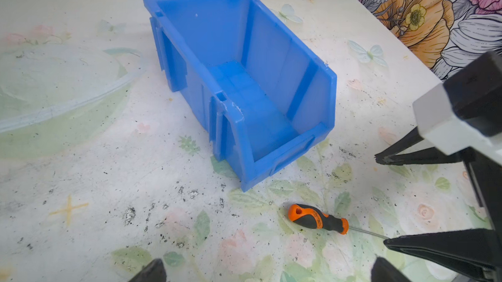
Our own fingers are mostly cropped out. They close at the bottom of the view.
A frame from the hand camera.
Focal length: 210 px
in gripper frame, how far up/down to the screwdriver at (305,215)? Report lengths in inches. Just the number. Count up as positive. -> -3.7
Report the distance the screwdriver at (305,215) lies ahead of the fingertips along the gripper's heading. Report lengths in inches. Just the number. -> 5.4
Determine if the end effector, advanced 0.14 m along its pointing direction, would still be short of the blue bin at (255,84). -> yes
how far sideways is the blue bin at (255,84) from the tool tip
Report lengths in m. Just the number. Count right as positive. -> -0.022
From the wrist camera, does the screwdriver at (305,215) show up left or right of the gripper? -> right
